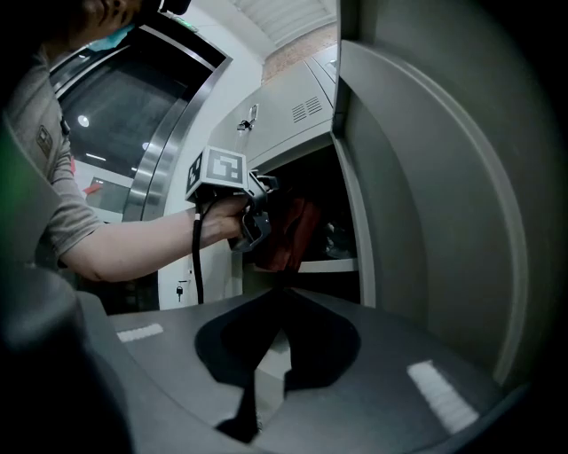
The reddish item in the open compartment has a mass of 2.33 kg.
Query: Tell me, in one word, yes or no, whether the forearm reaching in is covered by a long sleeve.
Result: No
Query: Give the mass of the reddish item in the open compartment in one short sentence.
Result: The reddish item has a mass of 2.33 kg.
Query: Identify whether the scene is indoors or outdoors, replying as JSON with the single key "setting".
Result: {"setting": "indoors"}
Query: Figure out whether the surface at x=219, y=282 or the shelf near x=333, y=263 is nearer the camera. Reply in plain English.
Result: Pretty sure it's the shelf near x=333, y=263.
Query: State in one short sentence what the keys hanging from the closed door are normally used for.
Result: They are normally used to lock and unlock the door.
